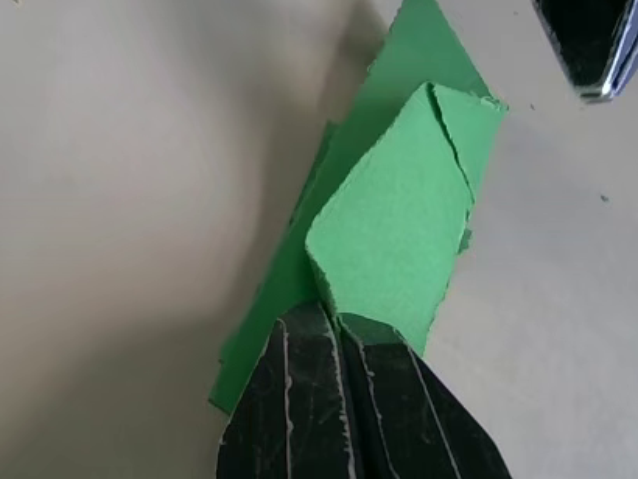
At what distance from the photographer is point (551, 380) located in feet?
0.504

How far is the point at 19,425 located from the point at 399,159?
3.24 inches

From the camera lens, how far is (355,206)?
115 millimetres

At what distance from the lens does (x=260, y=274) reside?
4.47 inches

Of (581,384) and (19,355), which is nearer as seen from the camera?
(19,355)

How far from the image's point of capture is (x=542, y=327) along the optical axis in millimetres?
163

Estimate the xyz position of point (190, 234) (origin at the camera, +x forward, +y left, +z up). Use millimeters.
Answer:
(108, 23, 1)

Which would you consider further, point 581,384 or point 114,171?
point 581,384

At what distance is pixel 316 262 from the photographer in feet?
0.355

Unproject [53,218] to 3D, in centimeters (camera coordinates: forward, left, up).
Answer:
(9.4, 4.2, 0.3)

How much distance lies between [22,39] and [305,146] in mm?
62

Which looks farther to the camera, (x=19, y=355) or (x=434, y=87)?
(x=434, y=87)

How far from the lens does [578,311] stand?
17.8 centimetres

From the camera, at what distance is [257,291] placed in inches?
4.34

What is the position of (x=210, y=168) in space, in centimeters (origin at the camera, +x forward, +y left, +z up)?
(11.9, 2.1, 1.4)

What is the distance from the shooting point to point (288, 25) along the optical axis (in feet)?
0.530

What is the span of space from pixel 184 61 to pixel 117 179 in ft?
0.126

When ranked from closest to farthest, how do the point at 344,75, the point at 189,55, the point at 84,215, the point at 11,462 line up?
the point at 11,462 < the point at 84,215 < the point at 189,55 < the point at 344,75

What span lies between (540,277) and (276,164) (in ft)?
0.288

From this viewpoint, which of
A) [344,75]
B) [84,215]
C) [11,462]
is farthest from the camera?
[344,75]

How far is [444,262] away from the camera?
0.124m

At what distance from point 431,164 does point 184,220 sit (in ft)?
0.172

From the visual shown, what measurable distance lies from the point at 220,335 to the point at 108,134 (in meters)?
0.042
